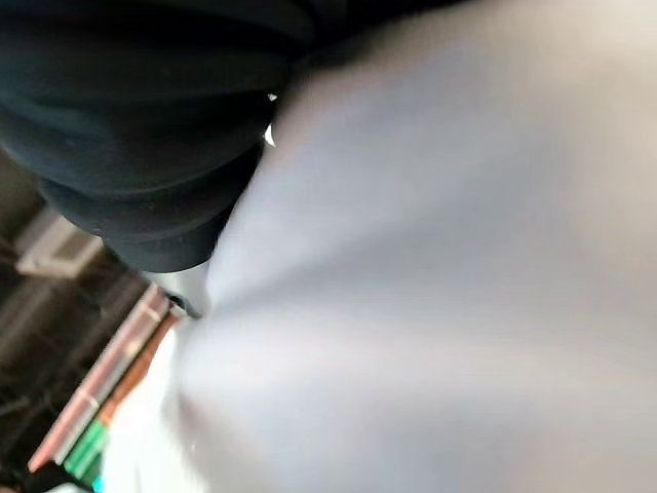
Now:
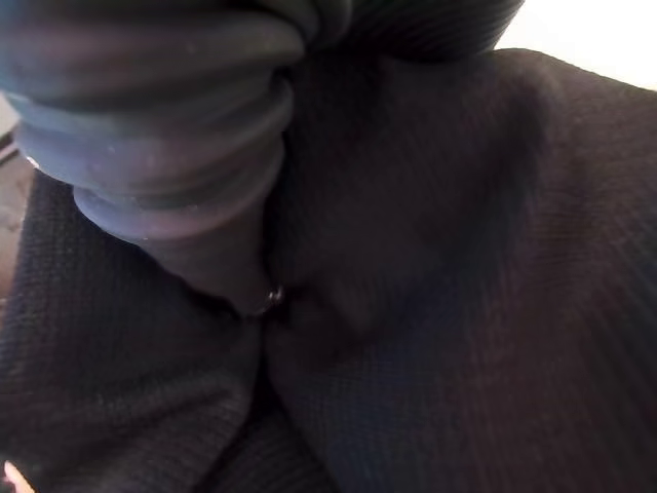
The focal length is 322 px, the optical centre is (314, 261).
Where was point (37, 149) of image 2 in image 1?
moved
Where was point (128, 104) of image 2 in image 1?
on the gripper
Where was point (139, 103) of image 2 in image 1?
on the gripper
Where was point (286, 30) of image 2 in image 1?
on the gripper
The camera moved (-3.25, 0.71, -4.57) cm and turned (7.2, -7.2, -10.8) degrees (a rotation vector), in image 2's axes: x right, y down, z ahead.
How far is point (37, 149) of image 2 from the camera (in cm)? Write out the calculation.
Same point in image 1: it moved, so can't triangulate
Depth by eye ~ 5.0 cm
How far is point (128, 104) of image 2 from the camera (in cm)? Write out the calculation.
Same point in image 1: it moves with the camera, so can't triangulate
Depth by eye ~ 4.5 cm
